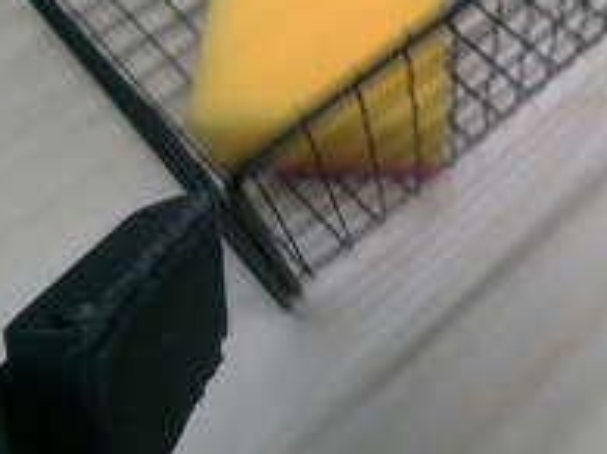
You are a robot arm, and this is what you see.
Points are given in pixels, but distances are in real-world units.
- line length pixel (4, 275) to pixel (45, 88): 0.064 m.
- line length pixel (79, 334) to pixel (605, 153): 0.172 m.
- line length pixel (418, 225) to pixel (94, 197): 0.100 m.
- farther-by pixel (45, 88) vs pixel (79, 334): 0.172 m.
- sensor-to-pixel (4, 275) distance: 0.217 m.
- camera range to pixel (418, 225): 0.197 m.
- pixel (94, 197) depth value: 0.221 m.
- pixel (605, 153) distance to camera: 0.193 m.
